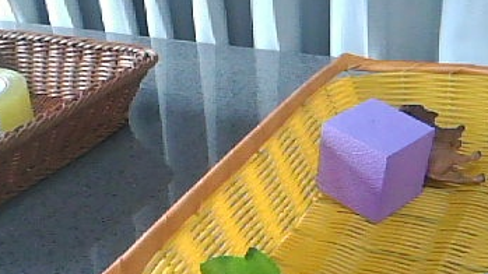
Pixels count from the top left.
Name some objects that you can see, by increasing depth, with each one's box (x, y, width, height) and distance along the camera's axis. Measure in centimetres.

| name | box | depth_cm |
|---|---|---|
| purple cube | [317, 99, 118, 123] | 47.3 |
| brown toy animal | [400, 105, 85, 80] | 54.1 |

